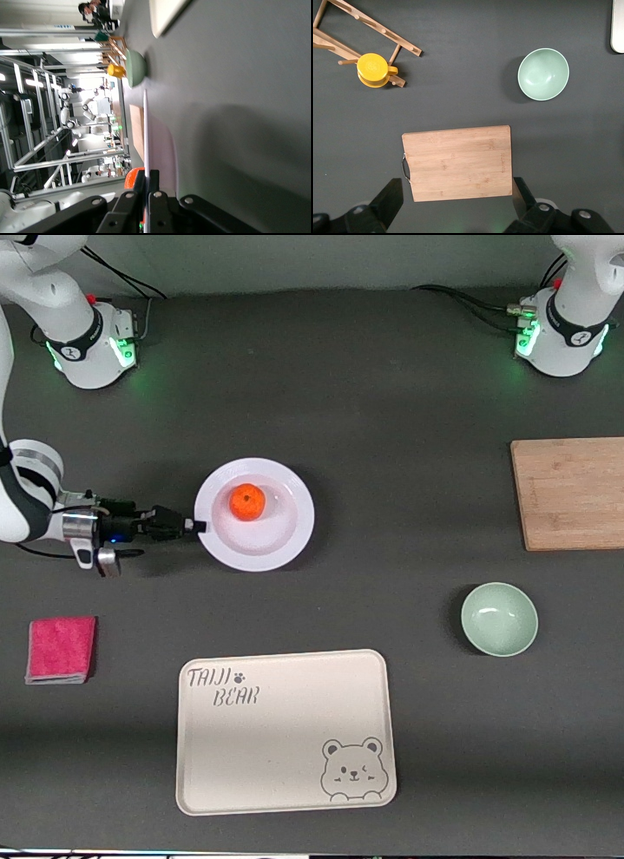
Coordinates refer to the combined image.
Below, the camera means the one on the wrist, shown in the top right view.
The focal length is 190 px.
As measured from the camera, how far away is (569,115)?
572 mm

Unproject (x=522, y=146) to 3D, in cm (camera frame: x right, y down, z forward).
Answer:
(16.5, 8.8, 59.5)

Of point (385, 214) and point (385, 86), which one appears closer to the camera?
point (385, 214)

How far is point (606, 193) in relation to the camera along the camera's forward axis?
632mm

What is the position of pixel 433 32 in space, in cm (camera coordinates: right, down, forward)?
(-10.0, -24.1, 51.9)

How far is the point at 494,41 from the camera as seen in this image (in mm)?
524

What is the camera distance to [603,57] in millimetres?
532

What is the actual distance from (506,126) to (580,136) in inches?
9.31

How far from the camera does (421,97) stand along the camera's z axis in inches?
22.12

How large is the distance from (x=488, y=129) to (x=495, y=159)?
9.8 cm

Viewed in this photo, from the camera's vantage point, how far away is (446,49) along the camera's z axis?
530 mm

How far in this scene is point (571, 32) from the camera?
1.697 feet

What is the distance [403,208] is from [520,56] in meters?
0.63

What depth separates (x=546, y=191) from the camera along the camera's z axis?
0.63 metres

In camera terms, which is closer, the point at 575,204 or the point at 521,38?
the point at 521,38

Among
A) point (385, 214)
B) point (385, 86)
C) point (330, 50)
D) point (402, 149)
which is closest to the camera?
point (385, 214)

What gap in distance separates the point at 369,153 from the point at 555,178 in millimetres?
613
